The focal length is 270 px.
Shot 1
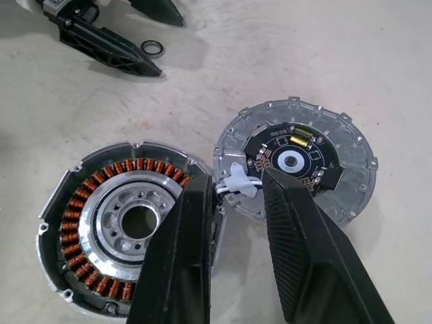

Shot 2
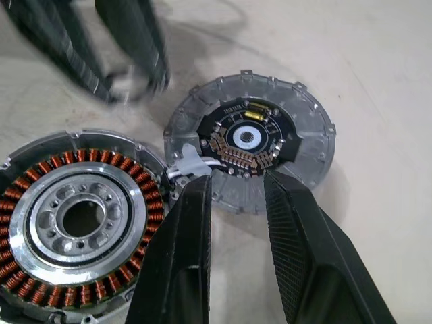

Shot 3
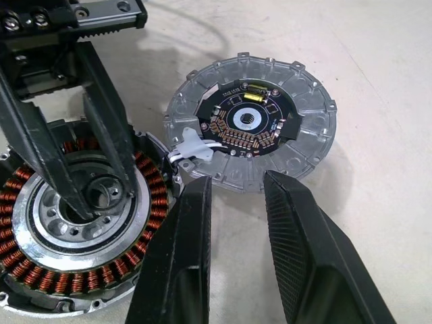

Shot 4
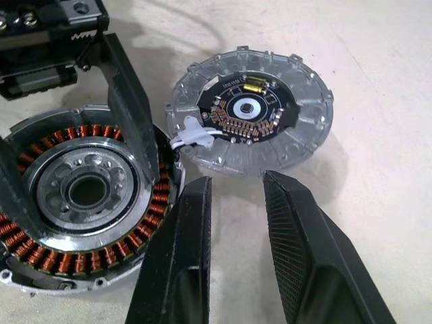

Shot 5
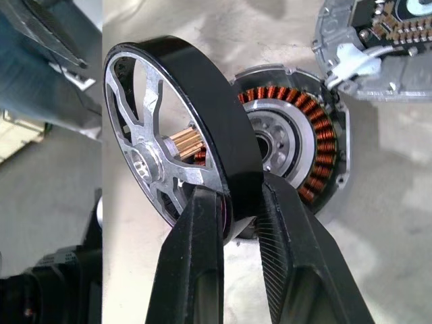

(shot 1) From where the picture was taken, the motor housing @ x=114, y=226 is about 14 cm away.
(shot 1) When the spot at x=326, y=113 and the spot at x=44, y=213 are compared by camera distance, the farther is the spot at x=326, y=113.
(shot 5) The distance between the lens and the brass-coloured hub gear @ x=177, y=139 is 12 cm.
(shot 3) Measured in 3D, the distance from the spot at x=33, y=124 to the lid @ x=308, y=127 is 12 cm.
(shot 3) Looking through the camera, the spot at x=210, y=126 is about 14 cm away.
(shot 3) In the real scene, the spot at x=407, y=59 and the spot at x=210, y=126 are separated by 24 cm, point to point.
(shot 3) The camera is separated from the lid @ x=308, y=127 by 14 cm.
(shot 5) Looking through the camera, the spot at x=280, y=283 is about 6 cm away.
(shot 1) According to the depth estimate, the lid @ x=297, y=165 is 16 cm from the camera.
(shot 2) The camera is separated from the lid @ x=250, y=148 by 15 cm.
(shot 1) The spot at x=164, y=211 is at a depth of 15 cm.
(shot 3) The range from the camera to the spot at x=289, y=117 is 14 cm.
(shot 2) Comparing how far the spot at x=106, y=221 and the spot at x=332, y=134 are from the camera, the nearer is the spot at x=106, y=221.
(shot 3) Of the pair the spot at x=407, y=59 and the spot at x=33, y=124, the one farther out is the spot at x=407, y=59.
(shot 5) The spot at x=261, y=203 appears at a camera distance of 8 cm.
